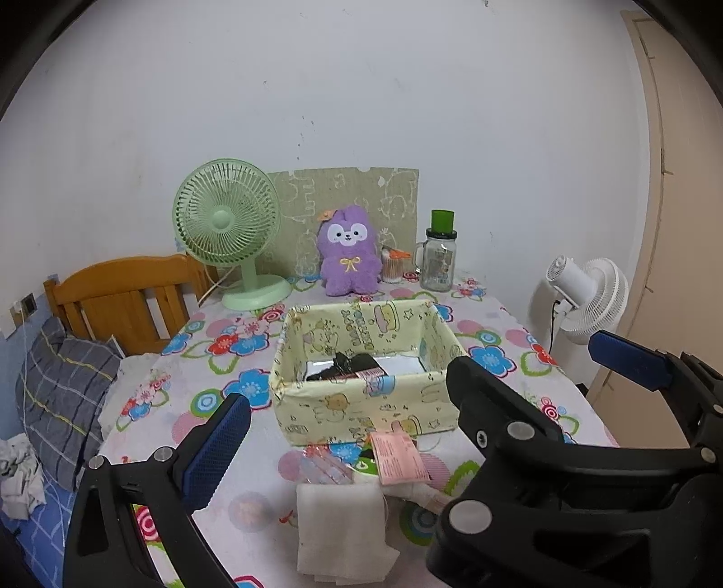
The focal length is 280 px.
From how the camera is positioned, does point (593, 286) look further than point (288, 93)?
Yes

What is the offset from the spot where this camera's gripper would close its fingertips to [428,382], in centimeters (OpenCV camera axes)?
(5.9, 2.5, 11.3)

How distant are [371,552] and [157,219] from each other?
2.845 ft

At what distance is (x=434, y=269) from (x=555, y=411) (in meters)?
0.40

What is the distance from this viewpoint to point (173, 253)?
2.128 ft

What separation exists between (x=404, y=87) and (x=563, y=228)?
65.7 cm

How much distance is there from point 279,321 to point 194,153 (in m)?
0.52

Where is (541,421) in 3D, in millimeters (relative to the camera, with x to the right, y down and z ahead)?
(44, 26, 56)

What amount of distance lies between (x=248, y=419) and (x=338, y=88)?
713mm

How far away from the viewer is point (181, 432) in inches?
10.95

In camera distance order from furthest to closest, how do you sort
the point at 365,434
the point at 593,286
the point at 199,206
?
1. the point at 593,286
2. the point at 199,206
3. the point at 365,434

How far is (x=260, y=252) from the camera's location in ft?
1.69

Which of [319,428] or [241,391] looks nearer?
[319,428]

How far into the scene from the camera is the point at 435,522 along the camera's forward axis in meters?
0.20

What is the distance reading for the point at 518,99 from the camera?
518 millimetres

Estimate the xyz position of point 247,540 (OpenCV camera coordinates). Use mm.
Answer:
(-106, 205, 175)

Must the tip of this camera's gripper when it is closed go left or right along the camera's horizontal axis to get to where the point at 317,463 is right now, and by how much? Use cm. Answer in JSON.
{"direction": "left", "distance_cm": 4.8}

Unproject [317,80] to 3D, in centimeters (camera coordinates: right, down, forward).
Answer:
(-11.3, -56.9, 48.7)

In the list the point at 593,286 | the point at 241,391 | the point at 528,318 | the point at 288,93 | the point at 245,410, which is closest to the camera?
the point at 245,410

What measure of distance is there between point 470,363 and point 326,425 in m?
0.21

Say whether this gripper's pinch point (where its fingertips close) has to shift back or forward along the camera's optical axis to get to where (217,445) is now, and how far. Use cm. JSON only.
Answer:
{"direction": "back", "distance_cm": 5.3}

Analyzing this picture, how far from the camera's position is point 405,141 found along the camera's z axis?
0.58 metres

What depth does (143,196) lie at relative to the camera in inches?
21.79

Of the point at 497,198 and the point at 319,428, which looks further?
the point at 497,198

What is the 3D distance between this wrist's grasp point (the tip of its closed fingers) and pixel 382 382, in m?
0.11

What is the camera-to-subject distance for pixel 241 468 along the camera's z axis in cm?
24.7

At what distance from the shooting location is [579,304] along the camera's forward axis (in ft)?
2.10
